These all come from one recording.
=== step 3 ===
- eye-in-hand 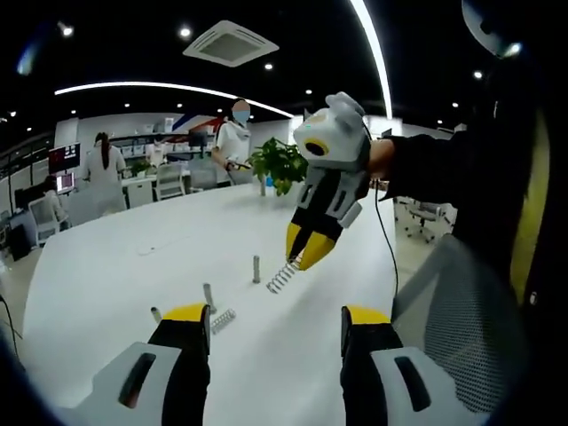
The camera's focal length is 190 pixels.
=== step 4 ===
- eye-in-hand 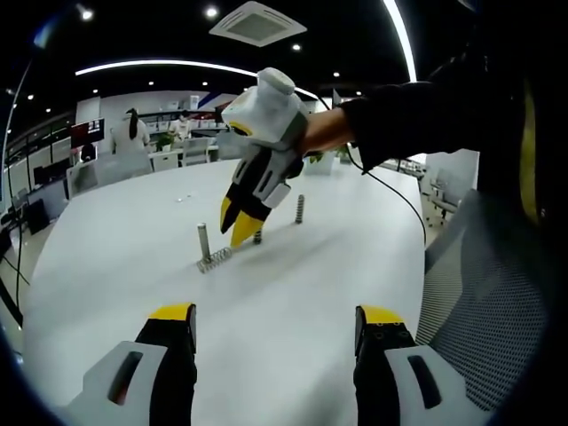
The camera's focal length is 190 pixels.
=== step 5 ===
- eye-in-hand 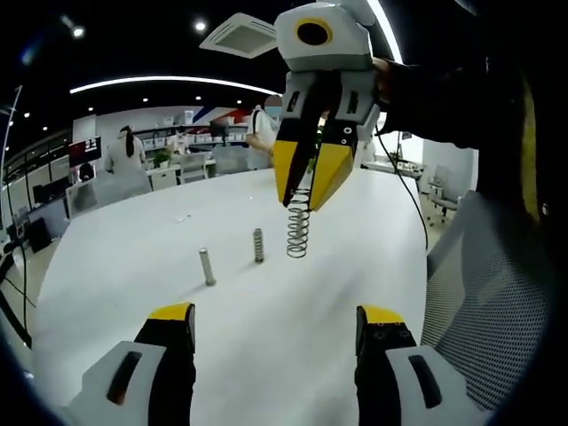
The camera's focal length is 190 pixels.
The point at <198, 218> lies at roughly 0.5 metres from the camera.
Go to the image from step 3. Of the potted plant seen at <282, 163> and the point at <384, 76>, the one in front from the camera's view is the potted plant seen at <282, 163>.
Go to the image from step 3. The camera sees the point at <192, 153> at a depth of 4.6 metres.
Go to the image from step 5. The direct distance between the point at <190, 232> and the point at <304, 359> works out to 0.4 metres.
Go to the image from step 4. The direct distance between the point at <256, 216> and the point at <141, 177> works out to 0.9 metres.
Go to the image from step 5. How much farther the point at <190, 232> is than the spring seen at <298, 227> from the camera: 0.3 metres.
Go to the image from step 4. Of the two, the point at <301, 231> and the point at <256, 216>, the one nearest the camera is the point at <256, 216>.
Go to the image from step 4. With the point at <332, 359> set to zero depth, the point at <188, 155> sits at 2.5 metres.
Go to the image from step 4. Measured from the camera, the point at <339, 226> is 0.4 metres away.
